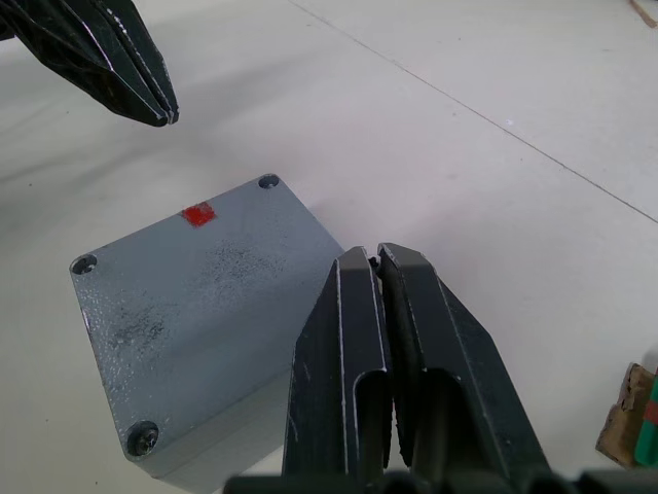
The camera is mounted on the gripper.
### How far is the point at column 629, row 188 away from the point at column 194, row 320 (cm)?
25.9

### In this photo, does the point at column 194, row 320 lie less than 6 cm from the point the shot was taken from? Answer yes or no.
No

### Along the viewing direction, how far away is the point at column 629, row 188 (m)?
0.239

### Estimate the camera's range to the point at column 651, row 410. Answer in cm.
14.7

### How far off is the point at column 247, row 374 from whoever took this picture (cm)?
10.5

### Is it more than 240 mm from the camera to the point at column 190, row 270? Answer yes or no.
No

